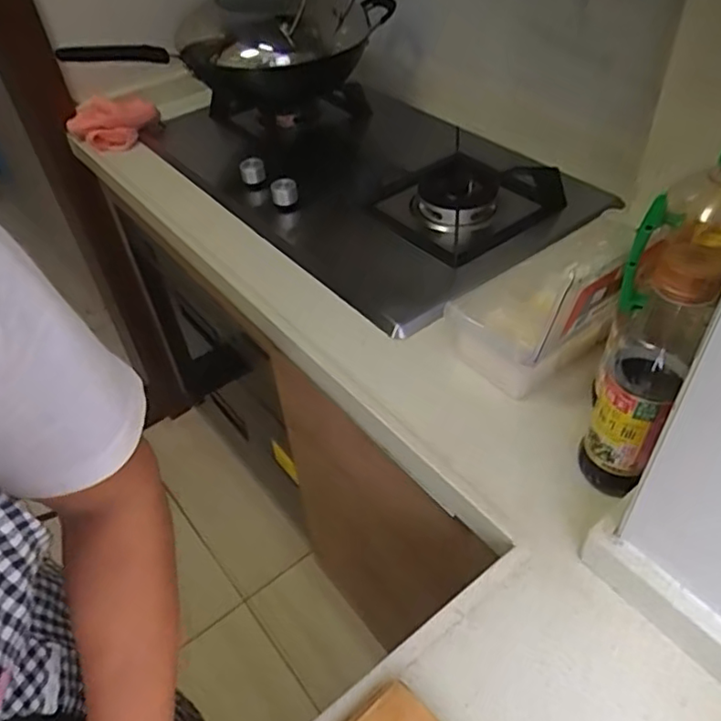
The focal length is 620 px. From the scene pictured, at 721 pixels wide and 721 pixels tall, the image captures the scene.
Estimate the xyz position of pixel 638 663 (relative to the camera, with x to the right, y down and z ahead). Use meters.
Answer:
(0.206, 0.225, 0.457)

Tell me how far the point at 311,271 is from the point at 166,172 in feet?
1.322

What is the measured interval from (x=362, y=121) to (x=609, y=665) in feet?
3.263

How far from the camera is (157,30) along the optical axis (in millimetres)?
991

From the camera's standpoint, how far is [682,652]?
460 millimetres

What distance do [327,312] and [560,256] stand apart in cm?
29.1

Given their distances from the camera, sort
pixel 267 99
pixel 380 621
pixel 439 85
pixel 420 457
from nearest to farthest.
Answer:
pixel 420 457, pixel 267 99, pixel 380 621, pixel 439 85

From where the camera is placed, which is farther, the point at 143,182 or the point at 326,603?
the point at 326,603

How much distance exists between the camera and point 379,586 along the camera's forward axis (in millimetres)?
995

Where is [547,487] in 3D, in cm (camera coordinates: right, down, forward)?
(17.4, 11.9, 57.5)

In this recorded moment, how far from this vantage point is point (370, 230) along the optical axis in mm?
878

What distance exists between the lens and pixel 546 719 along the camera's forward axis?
43.6cm

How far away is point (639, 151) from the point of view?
0.904 m

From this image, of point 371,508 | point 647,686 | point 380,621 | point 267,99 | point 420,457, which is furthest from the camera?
point 380,621

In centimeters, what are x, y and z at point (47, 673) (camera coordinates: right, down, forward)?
(-20.3, 20.3, 40.0)

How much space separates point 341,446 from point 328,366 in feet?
0.521

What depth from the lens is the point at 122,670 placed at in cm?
38.3

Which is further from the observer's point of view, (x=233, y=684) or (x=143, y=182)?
(x=233, y=684)

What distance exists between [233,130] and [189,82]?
115mm

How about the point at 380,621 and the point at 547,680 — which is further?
the point at 380,621

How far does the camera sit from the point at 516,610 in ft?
1.611

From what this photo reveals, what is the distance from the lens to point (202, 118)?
1.154 m

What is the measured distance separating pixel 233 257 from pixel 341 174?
315 millimetres
